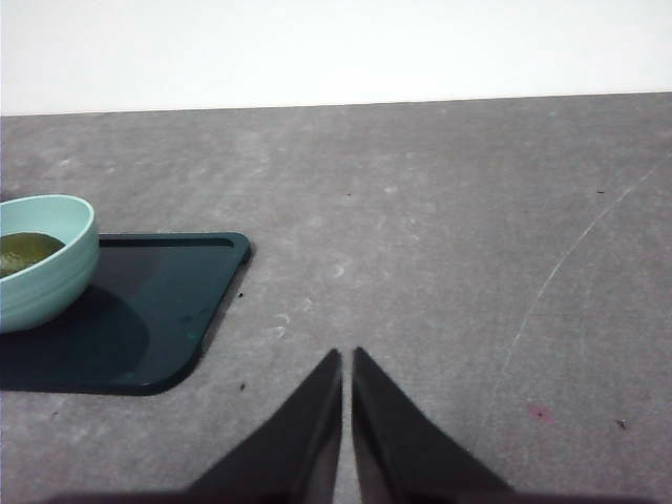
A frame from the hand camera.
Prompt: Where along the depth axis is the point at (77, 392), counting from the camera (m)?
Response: About 0.273 metres.

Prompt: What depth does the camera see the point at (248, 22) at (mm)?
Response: About 631 millimetres.

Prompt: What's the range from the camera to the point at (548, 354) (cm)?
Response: About 26.6 centimetres.

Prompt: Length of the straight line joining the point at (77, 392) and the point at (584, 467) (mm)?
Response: About 267 millimetres.

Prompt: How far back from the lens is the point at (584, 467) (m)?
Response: About 0.211 metres.

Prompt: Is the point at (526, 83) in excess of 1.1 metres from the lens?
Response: No.

